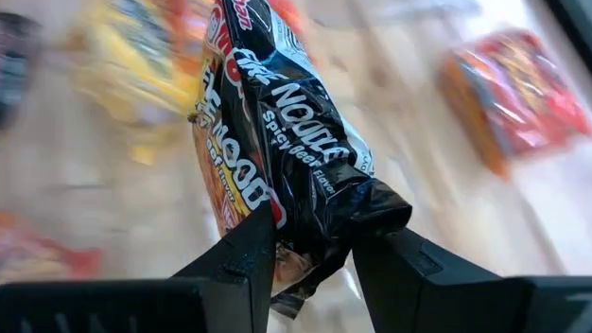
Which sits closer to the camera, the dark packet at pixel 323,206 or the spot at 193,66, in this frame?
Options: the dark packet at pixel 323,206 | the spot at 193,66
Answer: the dark packet at pixel 323,206
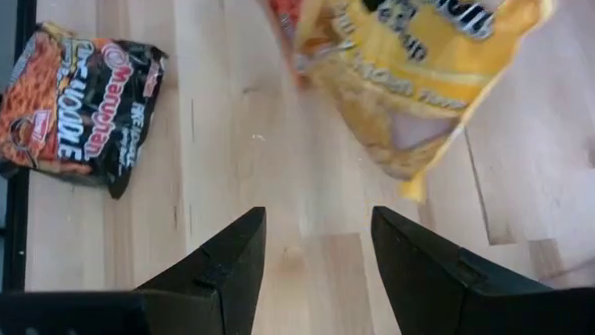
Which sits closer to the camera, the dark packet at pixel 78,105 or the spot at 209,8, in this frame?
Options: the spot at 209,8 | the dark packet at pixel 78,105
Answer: the dark packet at pixel 78,105
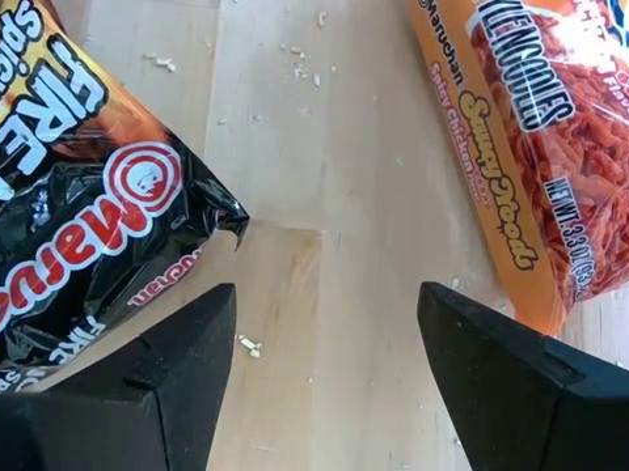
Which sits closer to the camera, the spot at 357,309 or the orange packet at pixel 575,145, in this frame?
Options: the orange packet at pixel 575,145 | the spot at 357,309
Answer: the orange packet at pixel 575,145
